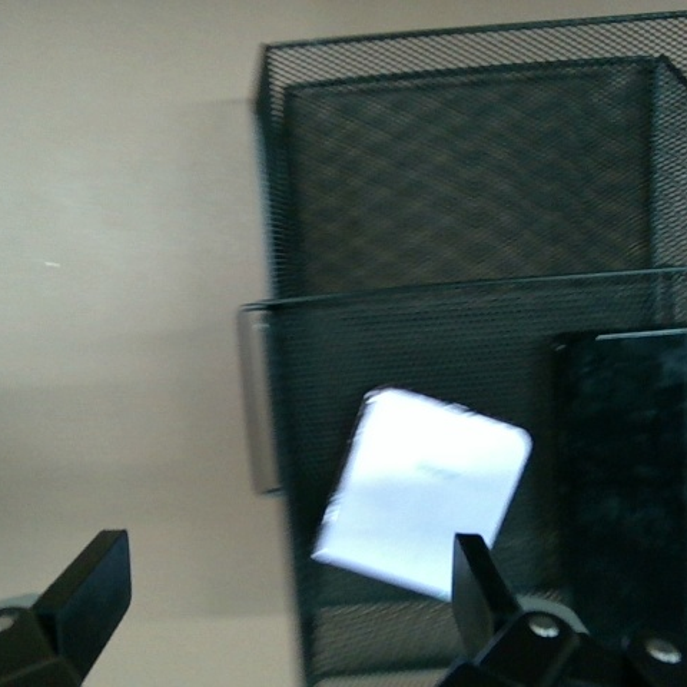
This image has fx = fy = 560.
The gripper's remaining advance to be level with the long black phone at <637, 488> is 8.2 cm.
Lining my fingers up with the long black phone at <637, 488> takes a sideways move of 14.9 cm right.
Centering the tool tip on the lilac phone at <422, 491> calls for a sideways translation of 5.2 cm right.
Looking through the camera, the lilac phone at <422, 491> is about 24.6 cm away.
